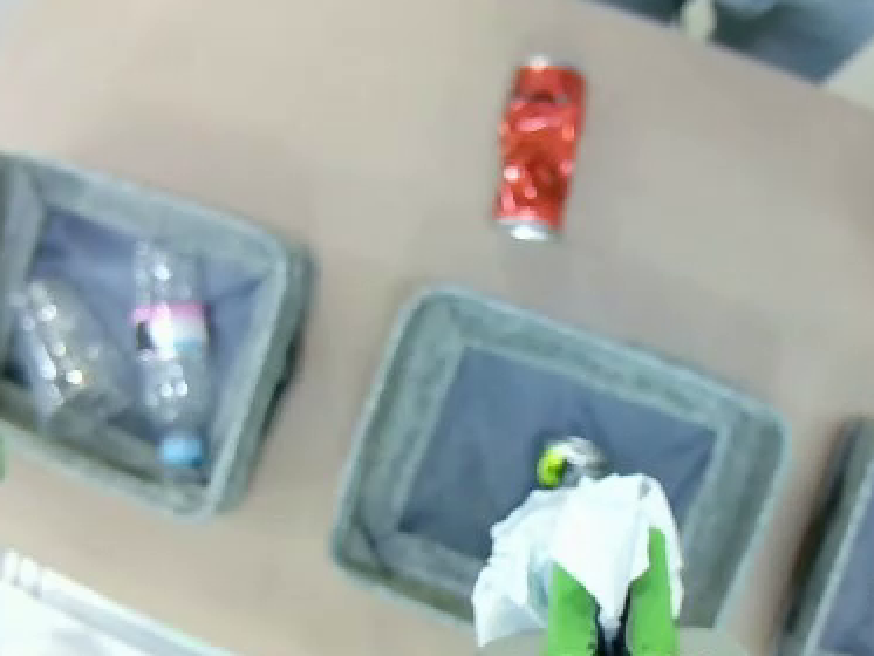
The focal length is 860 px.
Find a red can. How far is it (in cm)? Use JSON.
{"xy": [544, 106], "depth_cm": 61.1}
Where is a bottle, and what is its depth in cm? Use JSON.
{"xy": [165, 277], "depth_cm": 60.6}
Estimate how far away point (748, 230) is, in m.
0.66
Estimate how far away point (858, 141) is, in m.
0.66
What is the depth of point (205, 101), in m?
0.65
